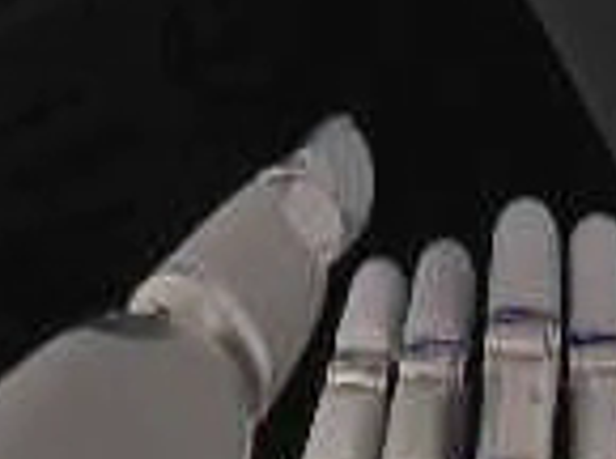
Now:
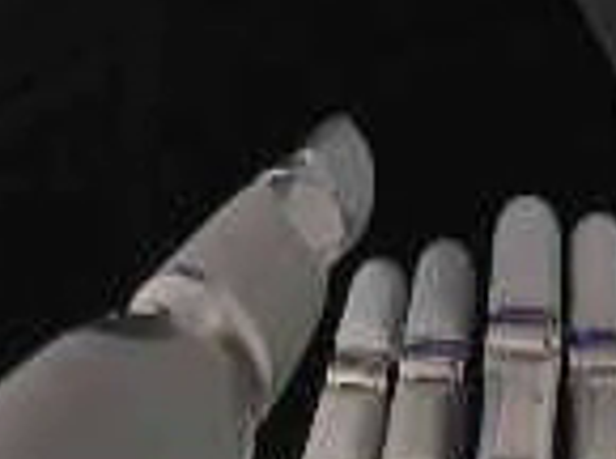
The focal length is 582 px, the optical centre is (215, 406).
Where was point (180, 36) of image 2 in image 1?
[178, 73]
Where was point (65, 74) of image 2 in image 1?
[68, 109]
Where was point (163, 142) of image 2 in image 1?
[163, 173]
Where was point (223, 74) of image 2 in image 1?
[219, 109]
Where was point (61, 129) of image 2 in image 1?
[64, 162]
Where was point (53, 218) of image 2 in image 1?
[57, 246]
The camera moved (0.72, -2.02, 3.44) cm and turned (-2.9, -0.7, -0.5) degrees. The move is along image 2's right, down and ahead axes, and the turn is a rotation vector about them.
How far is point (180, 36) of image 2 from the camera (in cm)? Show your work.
In image 1: (178, 73)
Lens distortion: too large to triangulate
Depth by eye ≈ 80.0 cm
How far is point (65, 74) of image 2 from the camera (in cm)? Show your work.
In image 1: (68, 109)
Lens distortion: too large to triangulate
Depth by eye ≈ 85.0 cm
